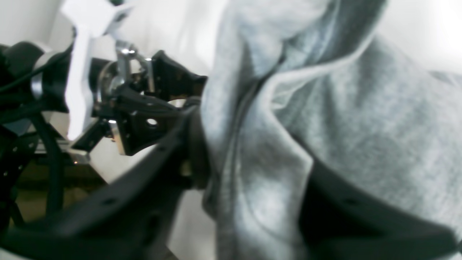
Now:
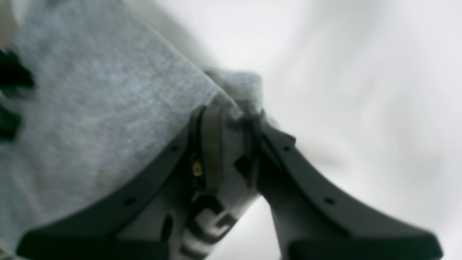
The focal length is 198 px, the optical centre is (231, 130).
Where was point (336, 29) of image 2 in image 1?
out of view
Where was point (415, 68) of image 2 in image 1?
out of view
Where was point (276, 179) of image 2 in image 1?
on the gripper
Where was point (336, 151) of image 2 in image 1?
out of view
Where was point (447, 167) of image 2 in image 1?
out of view
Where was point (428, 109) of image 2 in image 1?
out of view
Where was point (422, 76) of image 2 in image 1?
out of view
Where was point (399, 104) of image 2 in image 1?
out of view
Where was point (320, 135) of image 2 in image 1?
out of view
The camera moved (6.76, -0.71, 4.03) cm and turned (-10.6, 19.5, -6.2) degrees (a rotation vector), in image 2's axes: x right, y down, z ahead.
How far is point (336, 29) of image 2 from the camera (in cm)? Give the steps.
Same point in image 1: out of view, so can't triangulate
Depth ≈ 13.6 cm
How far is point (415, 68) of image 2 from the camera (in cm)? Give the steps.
Same point in image 1: out of view, so can't triangulate
Depth ≈ 12.9 cm
